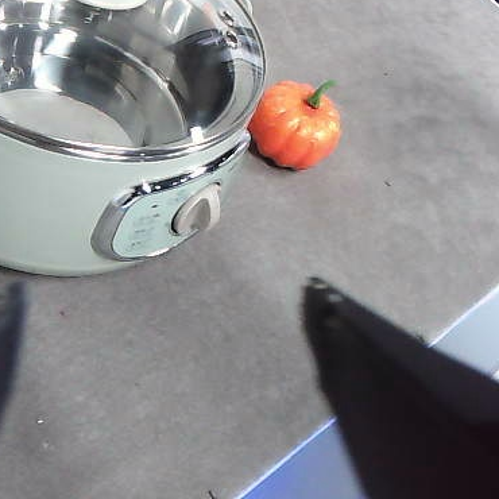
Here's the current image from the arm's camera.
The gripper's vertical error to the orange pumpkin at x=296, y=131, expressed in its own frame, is 76 mm down.
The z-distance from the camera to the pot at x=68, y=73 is 506 mm.
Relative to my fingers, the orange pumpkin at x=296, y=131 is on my right.
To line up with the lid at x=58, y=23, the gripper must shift left.
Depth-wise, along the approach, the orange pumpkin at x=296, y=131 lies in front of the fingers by 391 mm.
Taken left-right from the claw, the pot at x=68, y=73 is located 81 mm to the left.
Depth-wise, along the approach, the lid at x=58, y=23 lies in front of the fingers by 375 mm.
